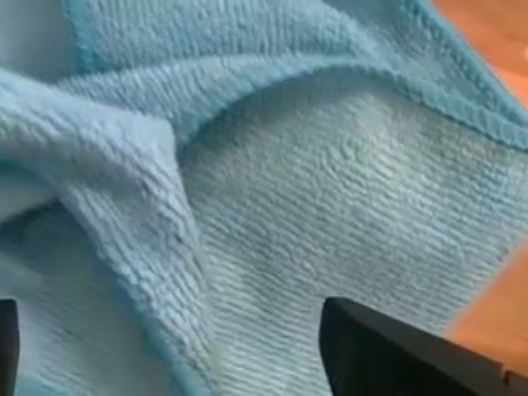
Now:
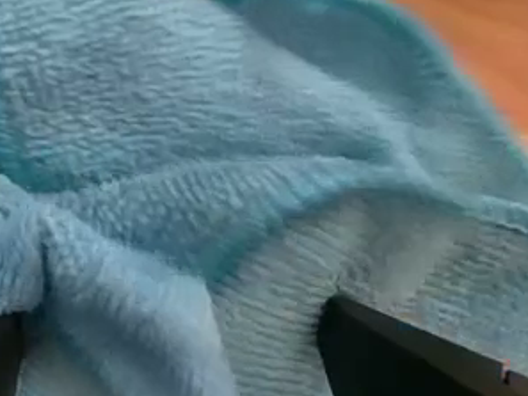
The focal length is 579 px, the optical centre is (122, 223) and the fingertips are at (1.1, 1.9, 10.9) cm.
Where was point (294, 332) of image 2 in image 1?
[278, 193]
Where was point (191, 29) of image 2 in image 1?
out of view
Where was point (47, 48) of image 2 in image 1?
out of view
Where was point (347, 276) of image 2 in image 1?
[326, 154]
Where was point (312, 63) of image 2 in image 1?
out of view
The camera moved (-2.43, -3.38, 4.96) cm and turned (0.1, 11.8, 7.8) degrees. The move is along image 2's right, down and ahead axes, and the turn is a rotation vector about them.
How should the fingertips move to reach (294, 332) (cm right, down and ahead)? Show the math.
Same point in image 1: (278, 193)
Lens distortion: small
Without the rotation = (278, 193) rotated by (-0.1, -11.8, -7.8) degrees = (150, 183)
Disparity in y = 183 - 332 = -149 px
Pixels from centre = 183 - 223 = -40 px
Depth = (focal length * move down - pixels from centre * move ahead) / disparity = (579 * (-3.38) - (-40) * 4.96) / (-149) = (-1957.02 - (-198.4)) / (-149) = -1758.62 / (-149) = 11.8 cm
Right of the camera = (x - centre x) * depth / focal length = (294 - 122) * 11.8 / 579 = 3.5 cm
Down from the camera = (y - centre y) * depth / focal length = (332 - 223) * 11.8 / 579 = 2.2 cm
From the fingertips = (right, down, depth) - fingertips = (3.5, 2.2, 11.8) - (1.1, 1.9, 10.9) = (2.4, 0.3, 0.9) cm
Between the fingers? maybe
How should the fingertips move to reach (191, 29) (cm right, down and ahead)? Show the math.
Same point in image 1: out of view, so can't triangulate
Depth ~ 10.1 cm
Right of the camera = (x - centre x) * depth / focal length = (191 - 122) * 10.1 / 579 = 1.2 cm
Down from the camera = (y - centre y) * depth / focal length = (29 - 223) * 10.1 / 579 = -3.4 cm
From the fingertips = (right, down, depth) - fingertips = (1.2, -3.4, 10.1) - (1.1, 1.9, 10.9) = (0.1, -5.3, -0.8) cm
Between the fingers? no
